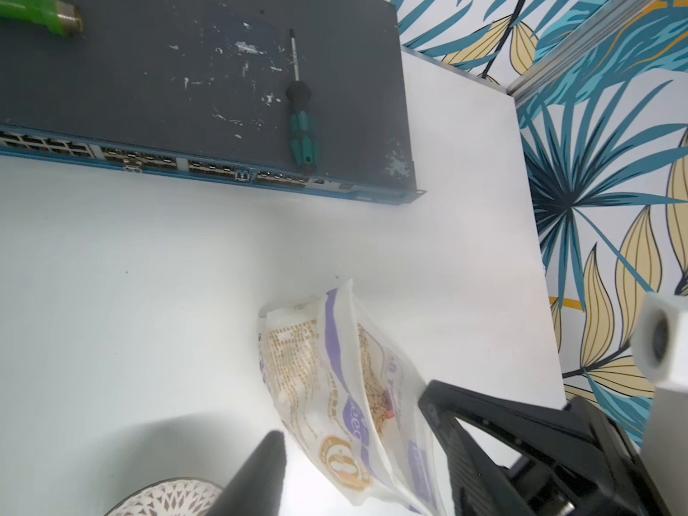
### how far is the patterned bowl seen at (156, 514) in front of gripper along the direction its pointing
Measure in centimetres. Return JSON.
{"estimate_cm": 7.7}

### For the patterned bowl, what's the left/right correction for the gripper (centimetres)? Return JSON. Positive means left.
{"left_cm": 17.4}

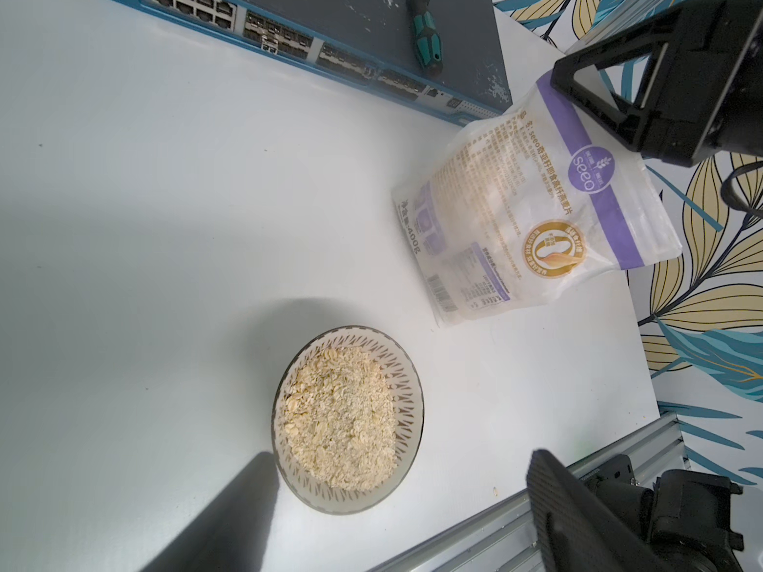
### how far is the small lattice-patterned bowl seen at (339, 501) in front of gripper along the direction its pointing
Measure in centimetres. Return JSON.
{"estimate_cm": 6.9}

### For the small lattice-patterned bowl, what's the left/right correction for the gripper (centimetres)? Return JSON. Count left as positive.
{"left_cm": 4.1}

